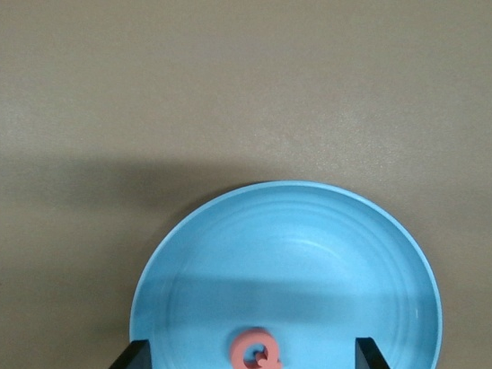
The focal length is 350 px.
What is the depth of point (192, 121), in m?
0.222
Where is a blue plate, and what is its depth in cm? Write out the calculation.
Pixel: (347, 260)
Endpoints: (132, 306), (441, 306)
Size in pixels = 441 - 132 = 309 px
Physical size ≈ 19.2 cm
Distance from the camera = focal length × physical size / size in pixels = 350 × 19.2 / 309 = 21.7 cm
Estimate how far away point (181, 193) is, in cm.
22.7
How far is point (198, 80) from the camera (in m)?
0.219
